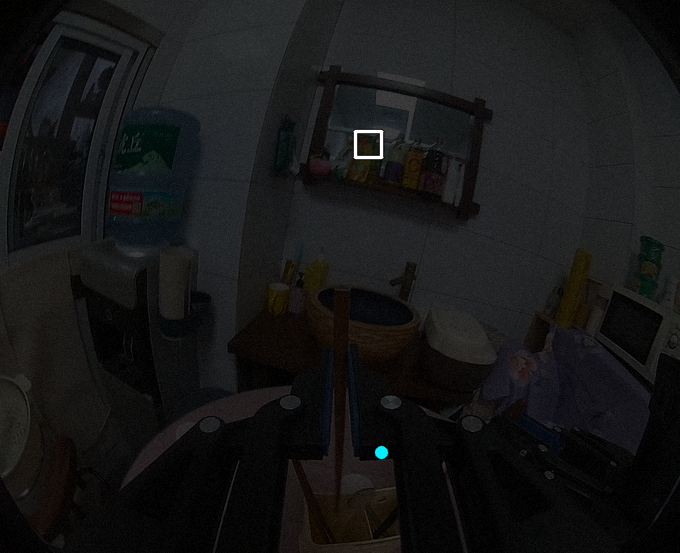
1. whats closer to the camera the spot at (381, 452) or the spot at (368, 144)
The spot at (381, 452).
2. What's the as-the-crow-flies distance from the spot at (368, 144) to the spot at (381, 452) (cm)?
Roughly 102.2 centimeters in a straight line.
